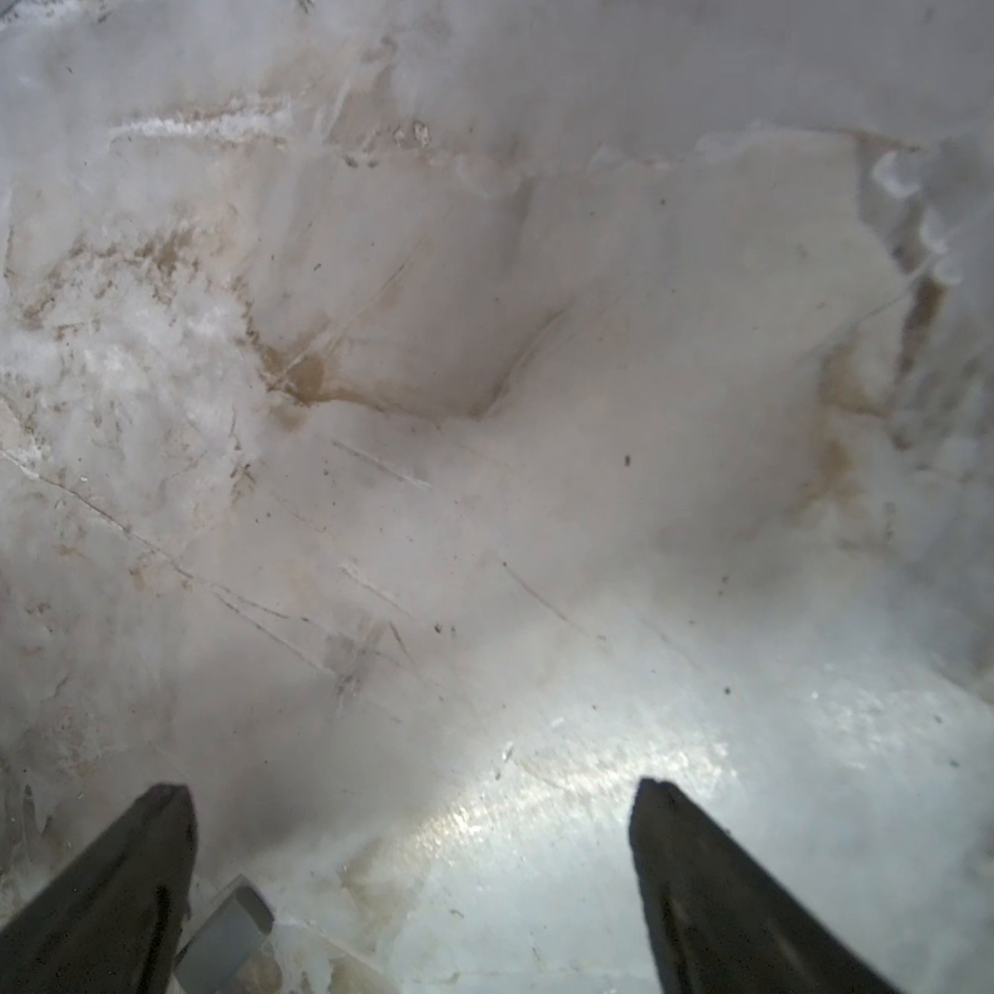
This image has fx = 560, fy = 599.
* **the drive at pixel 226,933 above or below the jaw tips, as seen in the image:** Below.
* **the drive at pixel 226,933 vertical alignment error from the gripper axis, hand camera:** Down 13cm.
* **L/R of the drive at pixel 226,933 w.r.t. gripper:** Left.
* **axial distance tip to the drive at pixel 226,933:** 5cm.
